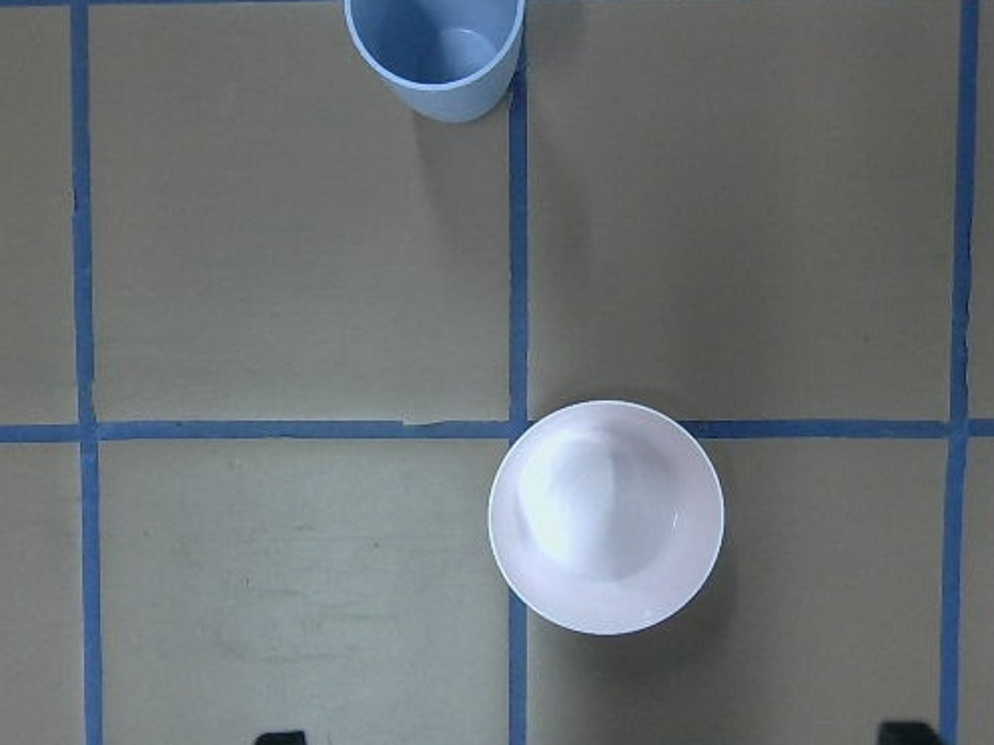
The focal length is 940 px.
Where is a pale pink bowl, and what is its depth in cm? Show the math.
Position in the image: (608, 515)
Edges: (490, 505), (723, 531)
Span in the image = √((723 - 490)² + (531 - 505)²) = 234 px
Actual span ≈ 12.1 cm
Depth = focal length · actual span / span in the image = 940 · 12.1 / 234 = 48.6 cm
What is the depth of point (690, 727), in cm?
53.6
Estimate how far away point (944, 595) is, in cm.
52.4
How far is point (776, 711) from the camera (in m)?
0.533
